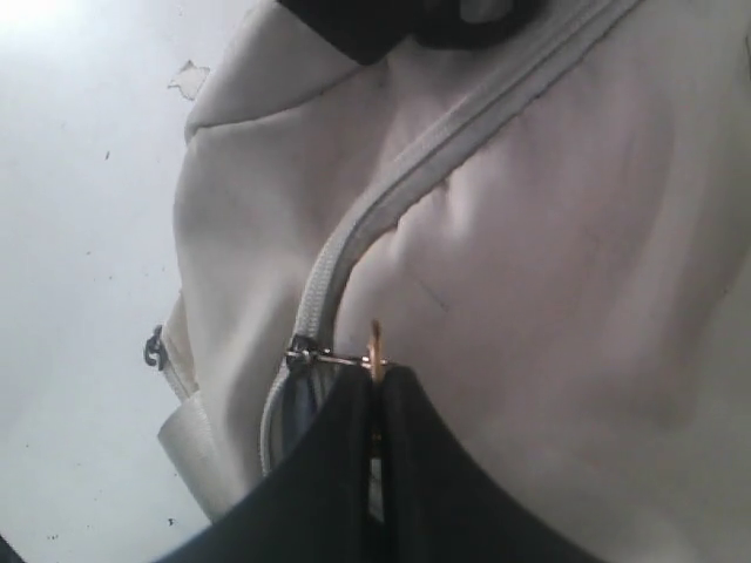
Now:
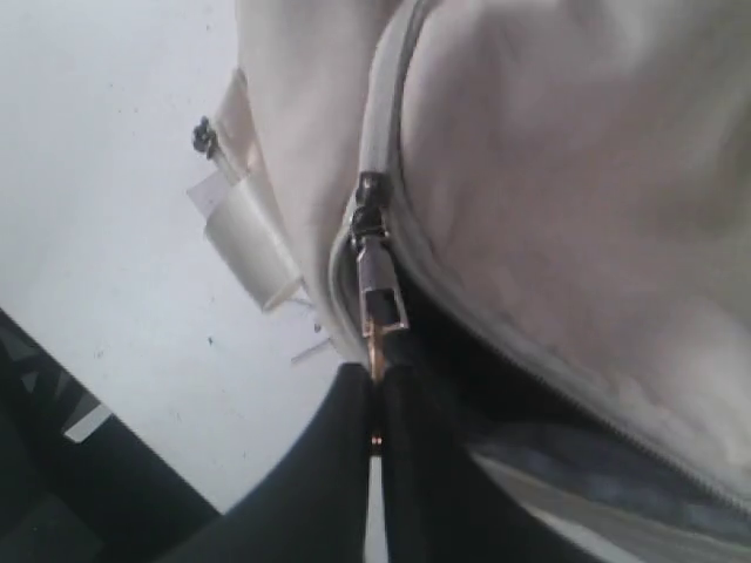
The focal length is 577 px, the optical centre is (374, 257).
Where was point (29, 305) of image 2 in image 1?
out of view
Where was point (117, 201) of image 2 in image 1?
[88, 340]
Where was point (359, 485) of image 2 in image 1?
on the gripper
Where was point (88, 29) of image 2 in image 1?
[70, 175]
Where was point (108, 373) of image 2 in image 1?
[67, 524]
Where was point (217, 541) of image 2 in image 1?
on the gripper
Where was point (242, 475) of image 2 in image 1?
out of view
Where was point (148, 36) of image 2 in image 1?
[128, 182]
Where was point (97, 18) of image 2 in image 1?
[80, 165]
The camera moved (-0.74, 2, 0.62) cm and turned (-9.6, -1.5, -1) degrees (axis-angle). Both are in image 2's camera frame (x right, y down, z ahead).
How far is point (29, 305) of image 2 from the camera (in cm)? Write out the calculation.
Same point in image 1: out of view, so can't triangulate
Depth ≈ 34.6 cm
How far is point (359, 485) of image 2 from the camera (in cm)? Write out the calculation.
Same point in image 1: it moves with the camera, so can't triangulate
Depth ≈ 7.9 cm
